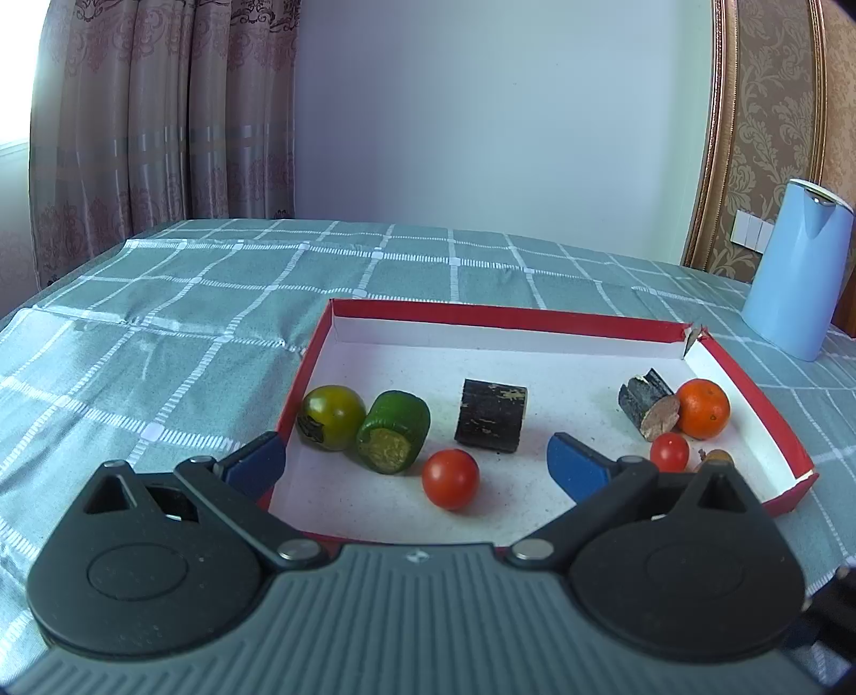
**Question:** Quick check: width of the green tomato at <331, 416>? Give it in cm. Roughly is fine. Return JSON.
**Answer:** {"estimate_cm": 3}

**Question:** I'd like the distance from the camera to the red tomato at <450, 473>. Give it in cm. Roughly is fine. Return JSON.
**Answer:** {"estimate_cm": 17}

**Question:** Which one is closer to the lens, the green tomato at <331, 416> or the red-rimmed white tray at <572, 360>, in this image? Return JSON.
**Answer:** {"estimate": "green tomato"}

